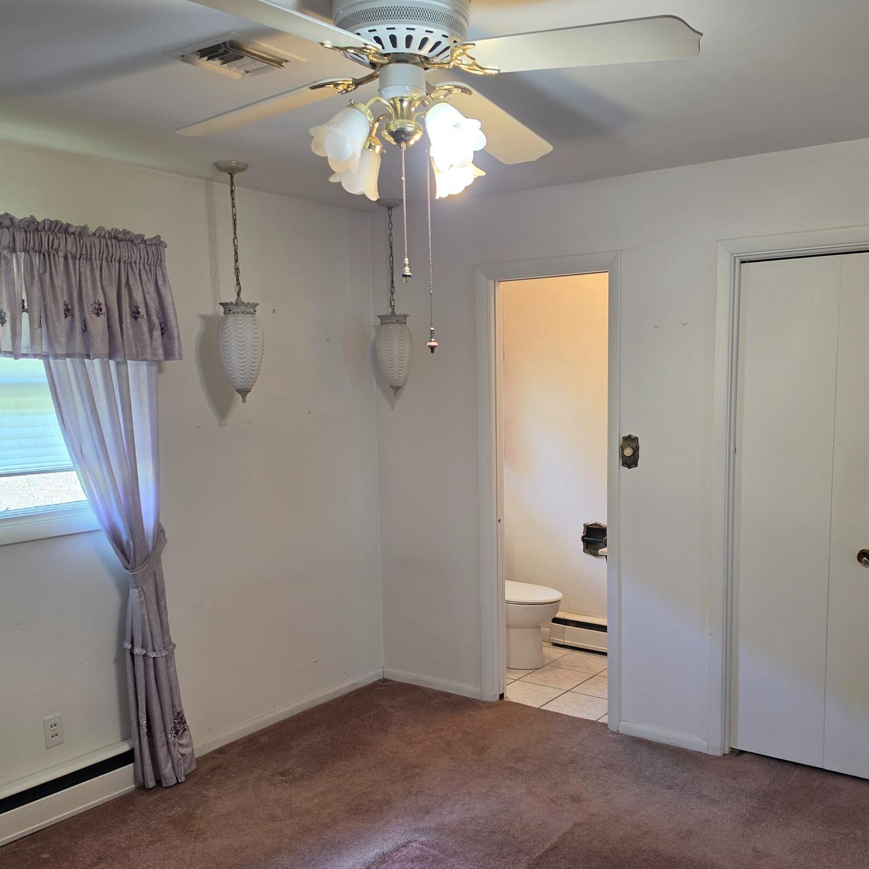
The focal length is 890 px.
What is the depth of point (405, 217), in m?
1.928
